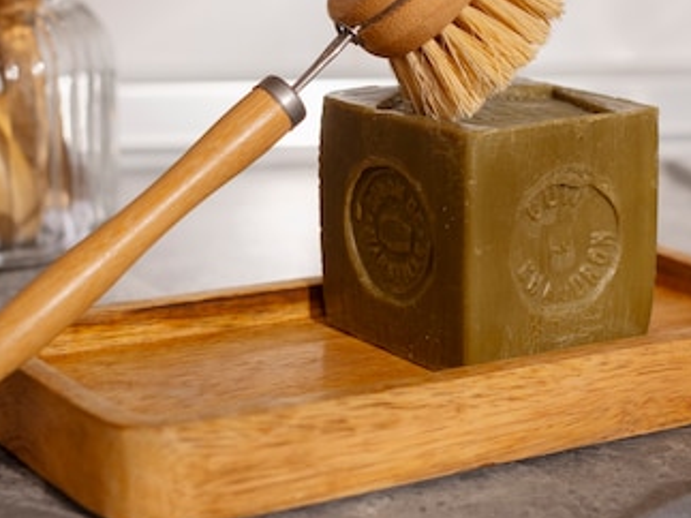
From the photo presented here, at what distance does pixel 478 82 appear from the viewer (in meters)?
0.62

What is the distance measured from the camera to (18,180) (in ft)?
2.81

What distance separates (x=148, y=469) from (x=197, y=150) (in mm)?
114

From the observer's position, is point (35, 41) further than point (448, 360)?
Yes

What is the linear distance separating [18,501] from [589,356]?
0.21 meters

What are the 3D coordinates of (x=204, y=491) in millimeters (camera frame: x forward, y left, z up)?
(554, 45, -75)

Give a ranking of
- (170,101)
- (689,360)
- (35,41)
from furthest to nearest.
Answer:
(170,101)
(35,41)
(689,360)

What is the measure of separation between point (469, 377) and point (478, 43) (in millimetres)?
123

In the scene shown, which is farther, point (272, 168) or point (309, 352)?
point (272, 168)

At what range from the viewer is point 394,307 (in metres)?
0.65

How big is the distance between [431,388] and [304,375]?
2.7 inches

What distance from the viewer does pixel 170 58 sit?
1099 millimetres

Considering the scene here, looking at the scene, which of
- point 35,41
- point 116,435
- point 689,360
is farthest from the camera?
point 35,41

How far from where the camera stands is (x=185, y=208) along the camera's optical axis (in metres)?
0.59

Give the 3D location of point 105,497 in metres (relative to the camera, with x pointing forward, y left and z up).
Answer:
(0.56, 0.08, -0.08)

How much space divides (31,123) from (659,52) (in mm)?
499

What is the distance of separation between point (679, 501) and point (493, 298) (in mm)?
111

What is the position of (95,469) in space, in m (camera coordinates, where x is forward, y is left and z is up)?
(0.56, 0.08, -0.07)

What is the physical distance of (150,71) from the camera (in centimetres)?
110

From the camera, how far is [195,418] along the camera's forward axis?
550 millimetres

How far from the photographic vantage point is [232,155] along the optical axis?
0.59 meters

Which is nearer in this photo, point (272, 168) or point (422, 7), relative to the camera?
point (422, 7)

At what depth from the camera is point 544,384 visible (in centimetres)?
61
